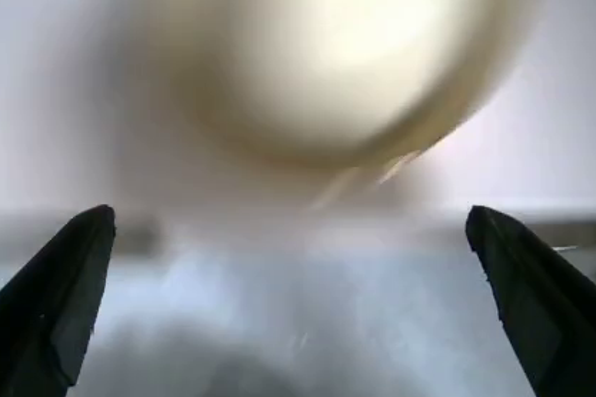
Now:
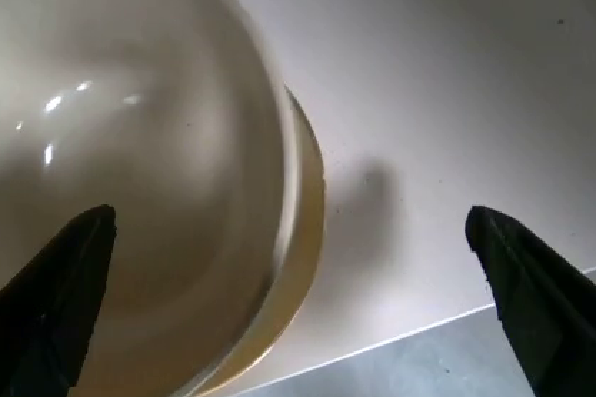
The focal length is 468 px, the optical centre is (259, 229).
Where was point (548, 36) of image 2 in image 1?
out of view
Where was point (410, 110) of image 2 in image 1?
[592, 15]
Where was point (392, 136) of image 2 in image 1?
[563, 34]
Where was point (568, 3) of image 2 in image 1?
out of view
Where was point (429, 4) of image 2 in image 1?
out of view
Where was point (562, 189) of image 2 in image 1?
out of view
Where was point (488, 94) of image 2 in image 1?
out of view
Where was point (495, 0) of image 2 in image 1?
out of view
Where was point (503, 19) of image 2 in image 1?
out of view
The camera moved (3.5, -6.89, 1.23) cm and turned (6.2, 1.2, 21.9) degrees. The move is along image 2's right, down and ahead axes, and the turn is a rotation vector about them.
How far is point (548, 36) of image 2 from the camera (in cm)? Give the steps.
Same point in image 1: out of view, so can't triangulate
Depth ≈ 20.2 cm
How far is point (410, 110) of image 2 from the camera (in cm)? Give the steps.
Same point in image 1: (592, 15)
Lens distortion: small
With the camera's turn undone = (592, 15) rotated by (-6.2, -1.2, -21.9) degrees = (473, -23)
Shift in y = -23 - 110 = -133 px
Pixels from centre = -23 - 229 = -252 px
Depth = (focal length * move down - pixels from centre * move ahead) / shift = (468 * (-6.89) - (-252) * 1.23) / (-133) = (-3224.52 - (-309.96)) / (-133) = -2914.56 / (-133) = 21.9 cm
